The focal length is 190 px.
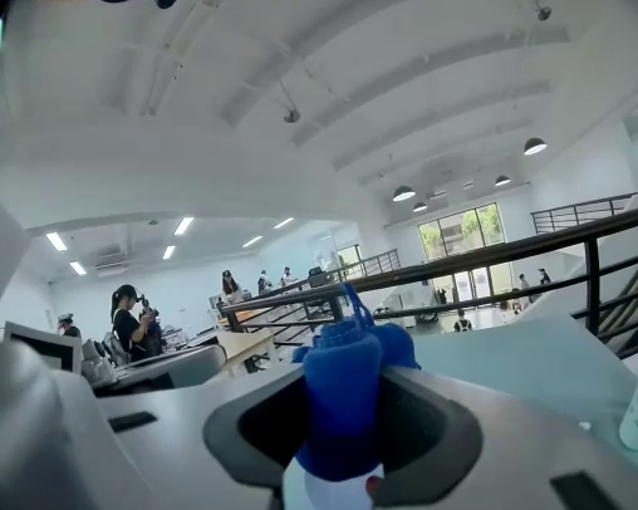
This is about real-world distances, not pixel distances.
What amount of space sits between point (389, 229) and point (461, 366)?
7225 mm

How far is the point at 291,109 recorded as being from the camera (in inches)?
80.38

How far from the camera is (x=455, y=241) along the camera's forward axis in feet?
18.674

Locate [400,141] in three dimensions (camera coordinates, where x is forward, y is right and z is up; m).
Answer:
(4.083, 1.949, 2.894)

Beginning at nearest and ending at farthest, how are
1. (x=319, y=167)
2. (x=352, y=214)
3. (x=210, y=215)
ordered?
1. (x=210, y=215)
2. (x=319, y=167)
3. (x=352, y=214)

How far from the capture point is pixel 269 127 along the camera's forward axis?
305.9cm

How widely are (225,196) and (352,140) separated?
322.4 cm

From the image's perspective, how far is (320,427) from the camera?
0.239 feet

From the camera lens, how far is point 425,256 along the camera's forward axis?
6.323 meters

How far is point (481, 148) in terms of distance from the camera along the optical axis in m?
4.078

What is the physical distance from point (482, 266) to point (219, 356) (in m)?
0.961

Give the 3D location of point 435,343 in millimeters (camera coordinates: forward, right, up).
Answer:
(578, 430, -332)

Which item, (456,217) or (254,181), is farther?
(456,217)

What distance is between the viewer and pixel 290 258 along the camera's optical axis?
635.1 cm

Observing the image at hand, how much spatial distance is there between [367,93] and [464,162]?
166.39 inches

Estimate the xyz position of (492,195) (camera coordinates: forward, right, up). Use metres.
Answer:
(4.874, 6.021, 2.239)

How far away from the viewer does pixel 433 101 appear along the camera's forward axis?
2.871m

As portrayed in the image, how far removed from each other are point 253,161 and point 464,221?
22.099 ft

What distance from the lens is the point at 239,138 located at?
110.52 inches

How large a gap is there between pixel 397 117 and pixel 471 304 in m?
4.344

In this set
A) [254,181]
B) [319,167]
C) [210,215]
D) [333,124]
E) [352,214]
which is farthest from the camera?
[352,214]

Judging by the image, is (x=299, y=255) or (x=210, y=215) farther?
(x=299, y=255)

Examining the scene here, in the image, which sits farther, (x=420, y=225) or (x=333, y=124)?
(x=420, y=225)
